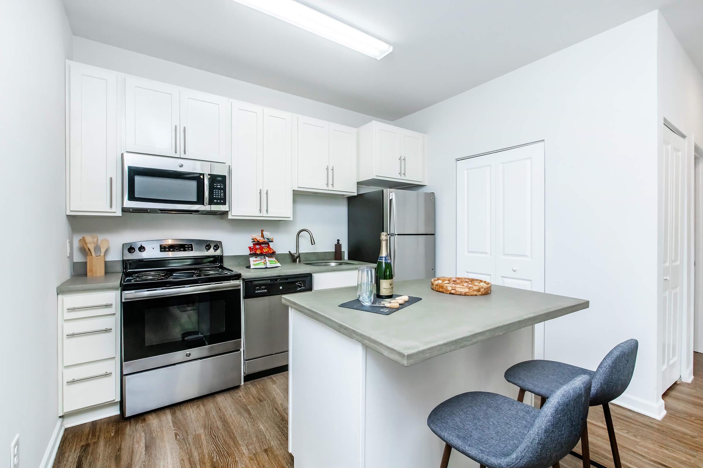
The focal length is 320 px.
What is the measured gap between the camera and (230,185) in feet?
9.25

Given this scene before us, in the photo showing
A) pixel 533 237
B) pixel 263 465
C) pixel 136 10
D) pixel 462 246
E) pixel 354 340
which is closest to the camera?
pixel 354 340

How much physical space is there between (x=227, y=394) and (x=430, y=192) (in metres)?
2.87

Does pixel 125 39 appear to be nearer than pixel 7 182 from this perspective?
No

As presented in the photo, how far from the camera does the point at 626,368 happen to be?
4.24 ft

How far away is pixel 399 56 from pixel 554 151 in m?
1.56

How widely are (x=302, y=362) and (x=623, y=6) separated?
3.04m

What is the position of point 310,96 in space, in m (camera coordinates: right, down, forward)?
(-0.46, -1.55, 3.61)

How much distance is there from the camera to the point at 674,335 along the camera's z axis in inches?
101

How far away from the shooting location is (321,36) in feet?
7.93

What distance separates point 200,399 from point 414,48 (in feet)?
10.6

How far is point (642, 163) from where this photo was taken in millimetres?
2242

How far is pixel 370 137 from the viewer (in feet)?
11.6

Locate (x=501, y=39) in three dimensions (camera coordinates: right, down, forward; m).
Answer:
(1.18, -1.54, 2.53)

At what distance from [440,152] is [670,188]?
2018 mm

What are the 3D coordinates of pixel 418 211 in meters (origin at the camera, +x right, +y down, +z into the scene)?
(0.75, -0.26, 3.59)

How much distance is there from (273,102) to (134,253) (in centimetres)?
201

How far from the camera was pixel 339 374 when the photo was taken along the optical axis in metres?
1.26

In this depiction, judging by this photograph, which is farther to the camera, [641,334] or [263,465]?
[641,334]

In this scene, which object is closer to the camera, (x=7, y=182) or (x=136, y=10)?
(x=7, y=182)

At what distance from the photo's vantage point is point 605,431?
6.57 feet

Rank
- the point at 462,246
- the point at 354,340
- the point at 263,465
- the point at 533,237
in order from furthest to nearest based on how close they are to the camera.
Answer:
the point at 462,246 → the point at 533,237 → the point at 263,465 → the point at 354,340

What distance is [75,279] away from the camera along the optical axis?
2270 millimetres
